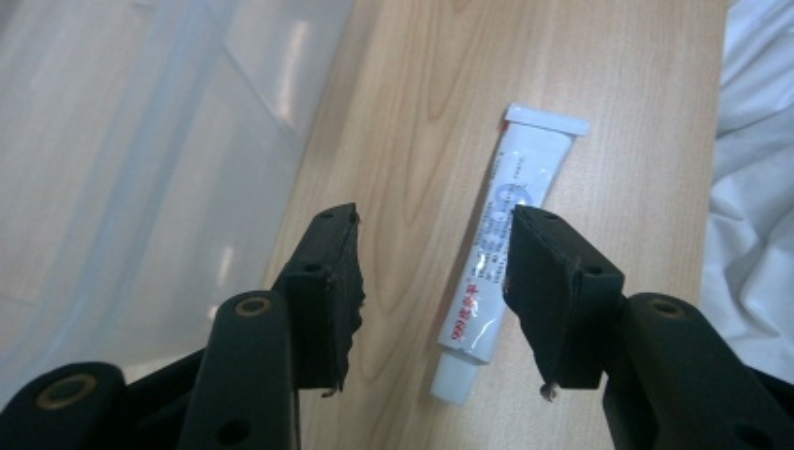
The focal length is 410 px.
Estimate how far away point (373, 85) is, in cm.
19.2
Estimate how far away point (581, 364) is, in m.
0.076
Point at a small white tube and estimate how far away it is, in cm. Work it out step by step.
Location: (538, 135)
Endpoints: (432, 391), (550, 113)
Apparent span = sqrt((550 - 432)**2 + (391 - 113)**2) = 302 px
Actual span ~ 12.4 cm
Distance from the camera = focal length * actual span / apparent span = 410 * 12.4 / 302 = 16.8 cm
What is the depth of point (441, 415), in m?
0.162
